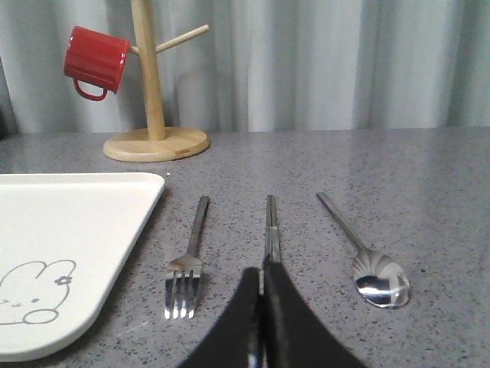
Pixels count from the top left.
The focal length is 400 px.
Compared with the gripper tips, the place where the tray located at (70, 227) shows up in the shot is higher.
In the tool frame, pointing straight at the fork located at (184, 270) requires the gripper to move down.
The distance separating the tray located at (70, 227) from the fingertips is 0.30 m.
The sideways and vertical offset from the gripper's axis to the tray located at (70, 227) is 0.17 m to the left and 0.09 m down.
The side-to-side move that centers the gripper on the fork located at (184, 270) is 0.05 m to the left.
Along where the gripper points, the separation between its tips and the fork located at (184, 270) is 0.14 m.
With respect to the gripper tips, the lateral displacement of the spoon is 0.08 m to the right.
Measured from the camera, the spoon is 0.27 m away.
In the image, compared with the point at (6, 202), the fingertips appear lower.
